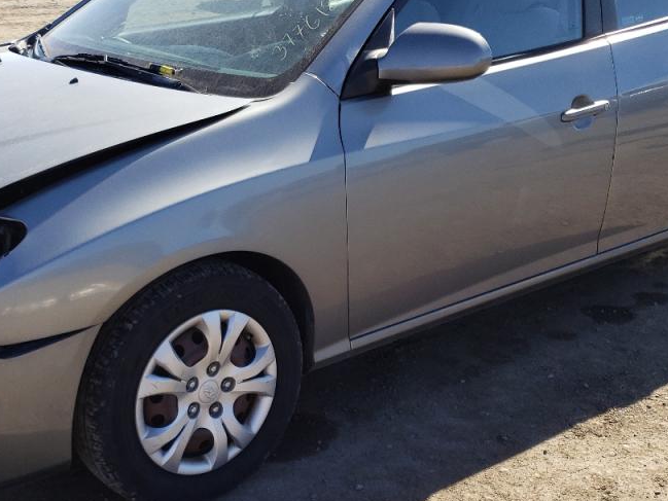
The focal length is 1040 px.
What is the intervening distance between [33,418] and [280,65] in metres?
1.35

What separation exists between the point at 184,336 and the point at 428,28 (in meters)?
1.21

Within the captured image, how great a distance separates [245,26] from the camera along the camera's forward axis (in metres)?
3.60

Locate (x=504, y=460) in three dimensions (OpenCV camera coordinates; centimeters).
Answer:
(56, 69, 346)

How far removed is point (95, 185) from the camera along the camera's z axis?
277cm

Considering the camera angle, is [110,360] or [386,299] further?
[386,299]

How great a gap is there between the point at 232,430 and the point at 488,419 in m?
1.04

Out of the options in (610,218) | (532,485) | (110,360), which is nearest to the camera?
(110,360)

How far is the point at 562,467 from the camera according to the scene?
342 cm

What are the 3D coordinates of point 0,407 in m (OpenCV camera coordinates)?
(-0.87, 0.41, 2.65)

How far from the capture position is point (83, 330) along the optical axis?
271 centimetres

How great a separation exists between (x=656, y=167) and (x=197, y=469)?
224 centimetres

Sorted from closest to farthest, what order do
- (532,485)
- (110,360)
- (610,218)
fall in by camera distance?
(110,360) < (532,485) < (610,218)

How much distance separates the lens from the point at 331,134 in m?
3.16

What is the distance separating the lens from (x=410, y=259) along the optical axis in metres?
3.44

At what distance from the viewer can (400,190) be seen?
3.32 meters

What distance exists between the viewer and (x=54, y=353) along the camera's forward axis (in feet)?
8.78

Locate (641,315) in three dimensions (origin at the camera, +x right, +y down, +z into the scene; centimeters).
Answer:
(134, 28, 459)

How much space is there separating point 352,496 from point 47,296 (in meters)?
1.20

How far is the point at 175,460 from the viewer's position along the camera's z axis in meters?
3.01

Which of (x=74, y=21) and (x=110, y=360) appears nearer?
(x=110, y=360)

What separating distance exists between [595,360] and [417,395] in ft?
2.59

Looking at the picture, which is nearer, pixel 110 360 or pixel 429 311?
pixel 110 360
